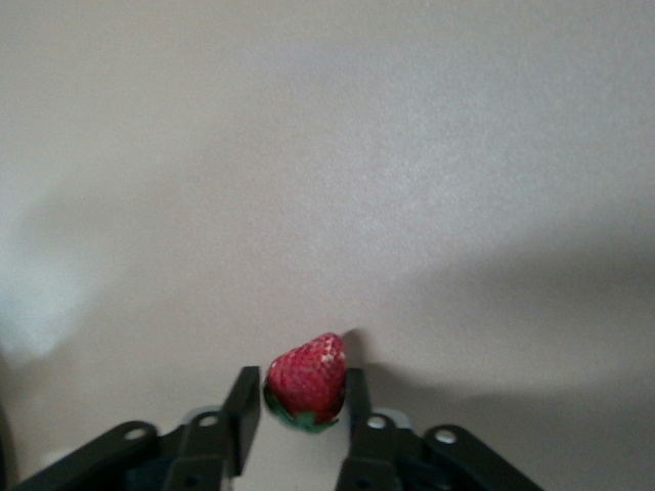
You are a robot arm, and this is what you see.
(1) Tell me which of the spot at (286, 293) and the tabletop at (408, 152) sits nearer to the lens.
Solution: the tabletop at (408, 152)
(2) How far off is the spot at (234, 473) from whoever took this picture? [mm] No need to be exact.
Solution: around 124 mm
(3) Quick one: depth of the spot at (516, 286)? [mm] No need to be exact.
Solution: around 140 mm
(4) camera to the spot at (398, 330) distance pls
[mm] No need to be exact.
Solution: around 160 mm
